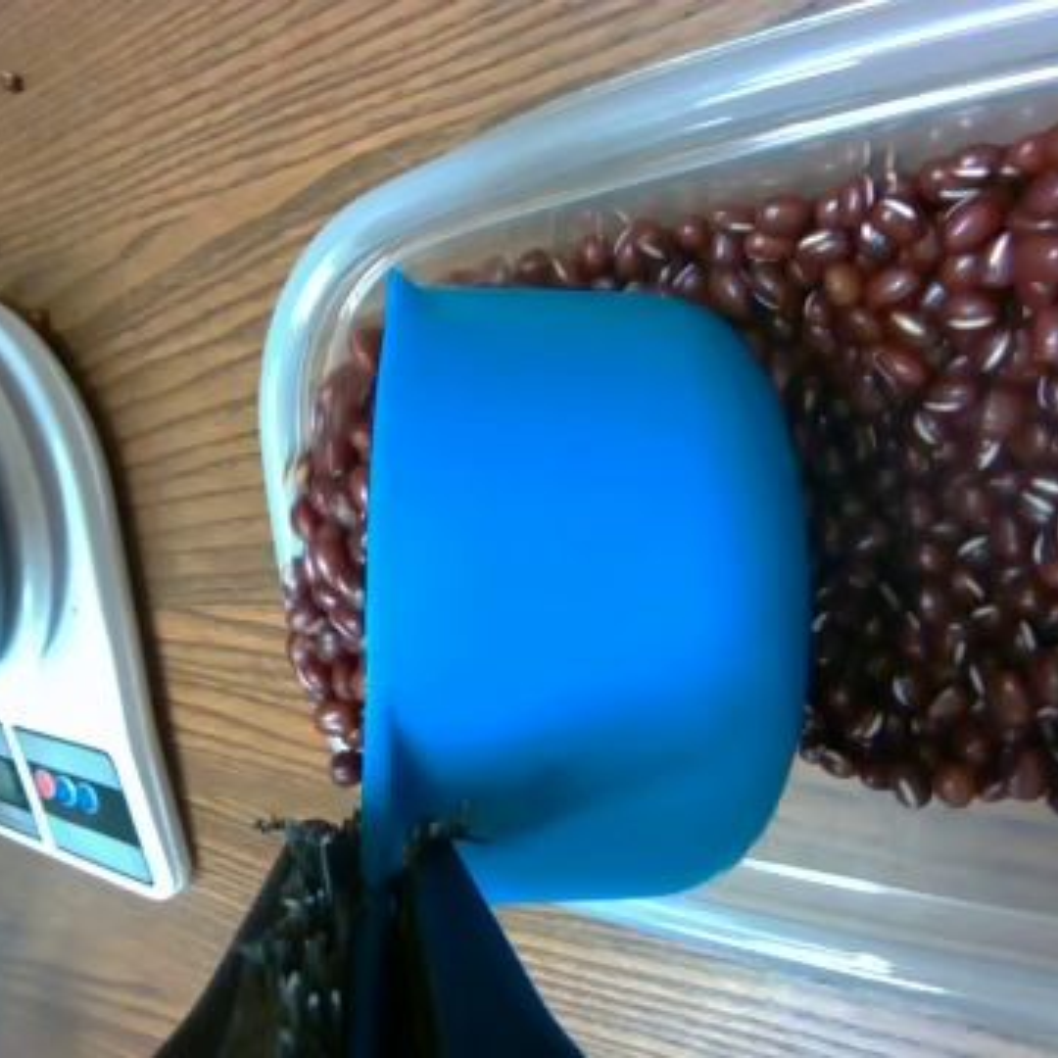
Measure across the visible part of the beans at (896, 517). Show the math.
Physical span: about 8.7 cm
Edges: (896, 171), (896, 797)
Apparent span = 797 - 171 = 626 px
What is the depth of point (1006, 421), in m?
0.123
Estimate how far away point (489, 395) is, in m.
0.108
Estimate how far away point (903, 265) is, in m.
0.128
